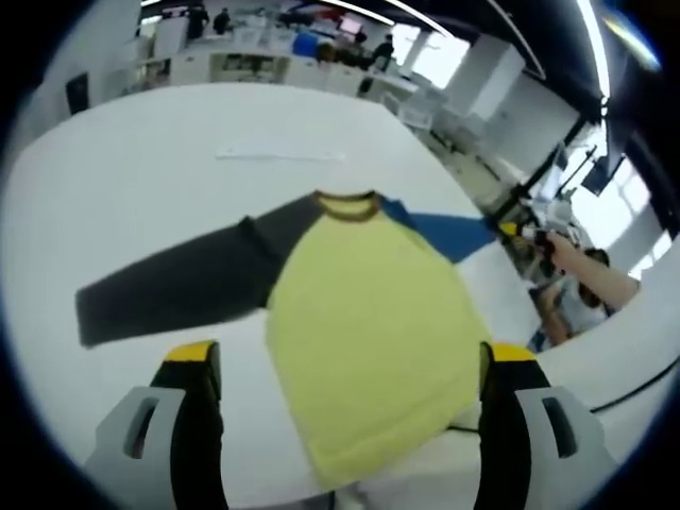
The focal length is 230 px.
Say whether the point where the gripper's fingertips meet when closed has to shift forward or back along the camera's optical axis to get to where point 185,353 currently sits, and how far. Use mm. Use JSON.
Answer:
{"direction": "back", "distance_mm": 52}

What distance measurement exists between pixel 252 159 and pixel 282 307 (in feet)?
1.03

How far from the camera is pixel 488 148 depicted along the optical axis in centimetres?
378.3

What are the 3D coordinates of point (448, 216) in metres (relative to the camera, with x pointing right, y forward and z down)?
(0.259, 0.540, -0.087)

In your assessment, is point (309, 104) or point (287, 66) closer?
point (309, 104)

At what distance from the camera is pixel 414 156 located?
0.70m

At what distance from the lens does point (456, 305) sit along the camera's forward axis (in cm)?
36.8

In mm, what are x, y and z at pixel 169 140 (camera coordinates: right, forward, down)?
(-420, 356, -255)

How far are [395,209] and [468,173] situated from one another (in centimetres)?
343.5

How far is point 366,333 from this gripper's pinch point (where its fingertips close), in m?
0.17

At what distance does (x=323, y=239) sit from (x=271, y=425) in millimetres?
270

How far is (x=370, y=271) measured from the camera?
0.34m

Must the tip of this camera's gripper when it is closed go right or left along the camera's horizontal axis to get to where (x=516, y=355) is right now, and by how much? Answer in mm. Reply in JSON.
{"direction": "right", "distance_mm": 83}

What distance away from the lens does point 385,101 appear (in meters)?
1.88

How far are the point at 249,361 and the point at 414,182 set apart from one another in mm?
561

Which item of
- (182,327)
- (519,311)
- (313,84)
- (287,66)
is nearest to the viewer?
(182,327)

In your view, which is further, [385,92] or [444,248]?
[385,92]

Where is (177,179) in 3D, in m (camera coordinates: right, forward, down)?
(-0.313, 0.312, -0.130)

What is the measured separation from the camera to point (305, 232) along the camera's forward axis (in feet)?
1.13

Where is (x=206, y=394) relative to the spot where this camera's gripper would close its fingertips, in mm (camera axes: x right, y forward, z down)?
(-53, -63, 6)

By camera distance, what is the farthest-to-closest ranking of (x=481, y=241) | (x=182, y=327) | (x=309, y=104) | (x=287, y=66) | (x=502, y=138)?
(x=502, y=138), (x=287, y=66), (x=309, y=104), (x=481, y=241), (x=182, y=327)

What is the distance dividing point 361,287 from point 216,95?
31.69 inches

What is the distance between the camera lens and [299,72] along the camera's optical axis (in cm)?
162.9

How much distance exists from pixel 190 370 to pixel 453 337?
365 millimetres

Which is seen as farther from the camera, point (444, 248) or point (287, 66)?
point (287, 66)

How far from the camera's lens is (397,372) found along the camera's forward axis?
263 millimetres

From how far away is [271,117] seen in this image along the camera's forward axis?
0.54 m
